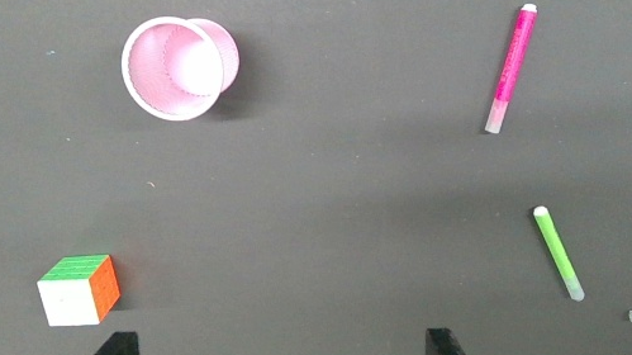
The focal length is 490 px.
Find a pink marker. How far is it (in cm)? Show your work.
Location: (527, 18)
Endpoints: (493, 132), (530, 4)
Apparent size = sqrt((530 - 493)^2 + (132 - 4)^2) = 133 px
True size: about 13.2 cm
Distance from the camera = focal length * true size / apparent size = 490 * 13.2 / 133 = 48.6 cm
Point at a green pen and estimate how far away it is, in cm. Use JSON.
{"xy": [541, 212], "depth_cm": 54.9}
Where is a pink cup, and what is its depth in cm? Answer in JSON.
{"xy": [177, 62], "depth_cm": 49.1}
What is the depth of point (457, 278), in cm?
59.3
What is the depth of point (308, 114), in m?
0.534
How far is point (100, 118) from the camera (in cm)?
54.6
